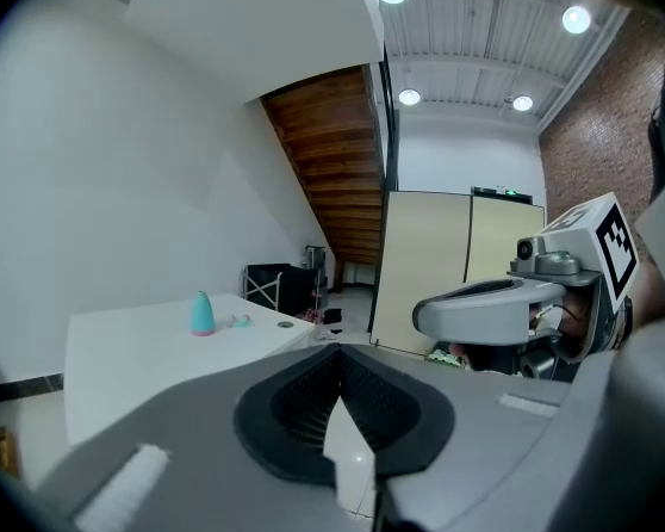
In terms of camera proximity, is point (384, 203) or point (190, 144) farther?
point (384, 203)

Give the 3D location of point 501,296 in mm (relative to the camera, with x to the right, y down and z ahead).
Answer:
(99, 19, 81)

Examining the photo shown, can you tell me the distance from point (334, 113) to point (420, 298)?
2140 millimetres

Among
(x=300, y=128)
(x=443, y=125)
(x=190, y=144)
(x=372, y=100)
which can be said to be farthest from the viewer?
(x=443, y=125)

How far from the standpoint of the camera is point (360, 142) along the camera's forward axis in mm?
1754

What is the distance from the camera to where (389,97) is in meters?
1.510

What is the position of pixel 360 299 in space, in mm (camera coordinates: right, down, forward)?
(604, 742, 3841)

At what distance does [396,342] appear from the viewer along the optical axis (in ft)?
6.059

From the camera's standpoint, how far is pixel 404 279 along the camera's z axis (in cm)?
179.4

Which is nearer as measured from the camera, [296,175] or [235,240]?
[235,240]

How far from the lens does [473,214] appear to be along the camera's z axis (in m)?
1.449

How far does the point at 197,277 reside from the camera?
1.371m

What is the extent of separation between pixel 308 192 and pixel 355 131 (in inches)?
46.70

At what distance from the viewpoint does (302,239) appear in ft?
9.017

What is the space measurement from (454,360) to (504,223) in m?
1.399

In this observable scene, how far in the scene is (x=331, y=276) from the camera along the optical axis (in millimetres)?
4021

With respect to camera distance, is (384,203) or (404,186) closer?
(384,203)

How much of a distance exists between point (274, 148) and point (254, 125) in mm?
375

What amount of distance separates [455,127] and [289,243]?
5.093m

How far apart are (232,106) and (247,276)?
1715 mm

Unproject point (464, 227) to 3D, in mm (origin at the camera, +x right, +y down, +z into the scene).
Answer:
(1296, -375, 1500)

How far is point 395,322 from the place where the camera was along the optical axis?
1.851 m

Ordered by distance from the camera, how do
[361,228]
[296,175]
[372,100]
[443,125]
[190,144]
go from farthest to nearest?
[443,125] > [361,228] > [296,175] > [372,100] > [190,144]
